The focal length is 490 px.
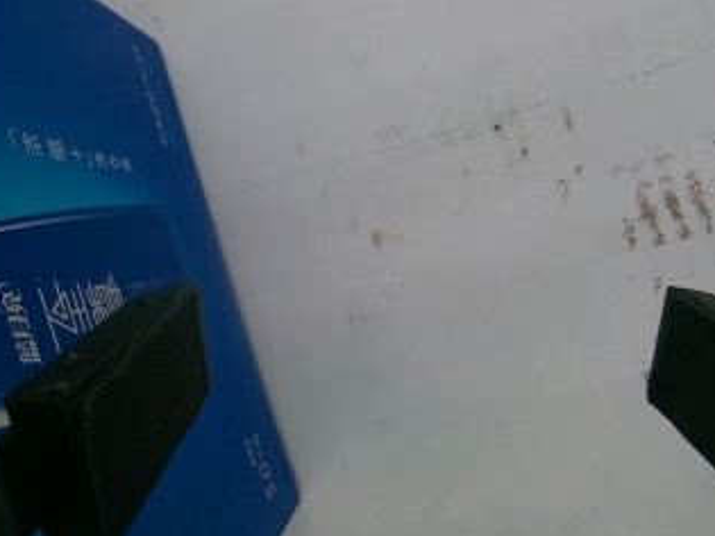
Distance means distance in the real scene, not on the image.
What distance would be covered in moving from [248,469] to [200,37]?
0.678ft

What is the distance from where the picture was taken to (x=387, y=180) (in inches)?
9.38

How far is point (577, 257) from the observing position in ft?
0.744

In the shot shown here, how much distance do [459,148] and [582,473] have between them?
16.9cm

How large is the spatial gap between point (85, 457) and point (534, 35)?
0.771 ft

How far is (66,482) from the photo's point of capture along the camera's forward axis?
6.2 cm

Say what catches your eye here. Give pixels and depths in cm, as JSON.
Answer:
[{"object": "blue box", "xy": [32, 225], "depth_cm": 13.8}]

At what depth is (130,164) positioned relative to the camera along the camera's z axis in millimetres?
194

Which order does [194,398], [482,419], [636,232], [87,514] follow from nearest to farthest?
[87,514]
[194,398]
[636,232]
[482,419]

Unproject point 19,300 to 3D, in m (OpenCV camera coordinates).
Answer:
(-0.086, 0.008, 0.128)

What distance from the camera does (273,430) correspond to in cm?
25.2

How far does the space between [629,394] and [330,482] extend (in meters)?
0.156

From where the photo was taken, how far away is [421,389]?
24.5cm

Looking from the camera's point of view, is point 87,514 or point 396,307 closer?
point 87,514

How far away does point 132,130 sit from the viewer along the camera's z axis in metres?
0.202

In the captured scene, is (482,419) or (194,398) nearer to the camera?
(194,398)

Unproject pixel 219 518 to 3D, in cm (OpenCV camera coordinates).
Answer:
(-5.2, 9.4, 18.5)

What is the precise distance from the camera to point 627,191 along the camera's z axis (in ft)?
0.723
